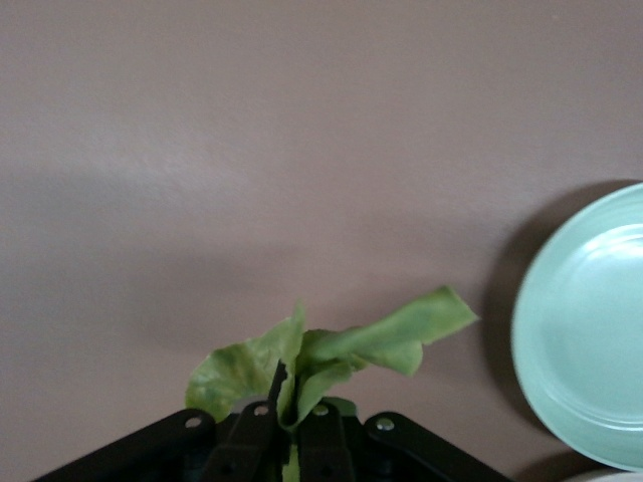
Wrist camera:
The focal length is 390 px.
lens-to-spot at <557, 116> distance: 26.6 centimeters
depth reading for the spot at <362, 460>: 10.8 centimeters
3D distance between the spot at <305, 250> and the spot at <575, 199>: 19.3 centimeters
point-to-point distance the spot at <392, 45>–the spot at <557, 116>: 12.4 centimeters
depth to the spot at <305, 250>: 28.4 centimeters
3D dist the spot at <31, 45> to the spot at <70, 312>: 19.5 centimeters
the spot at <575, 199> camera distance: 27.1 centimeters
